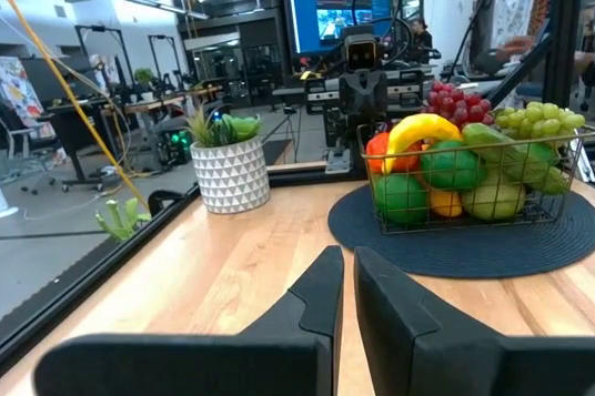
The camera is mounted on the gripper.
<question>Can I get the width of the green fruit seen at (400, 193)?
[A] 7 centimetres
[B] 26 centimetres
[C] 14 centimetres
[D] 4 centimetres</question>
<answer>[A] 7 centimetres</answer>
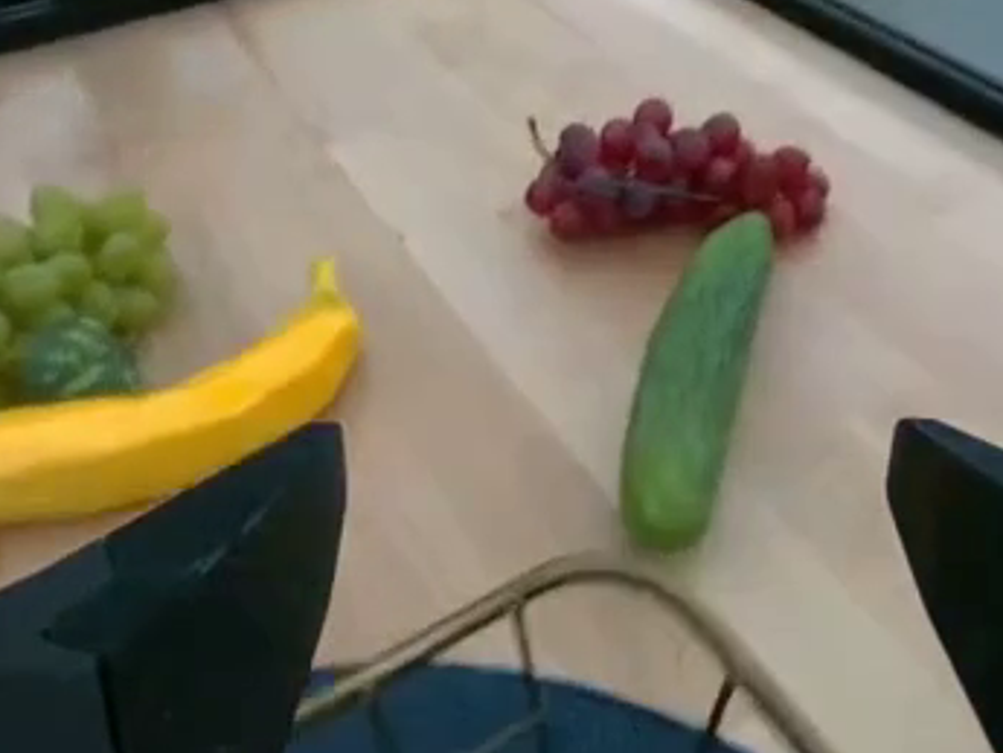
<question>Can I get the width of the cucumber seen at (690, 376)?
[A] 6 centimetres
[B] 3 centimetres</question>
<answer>[B] 3 centimetres</answer>
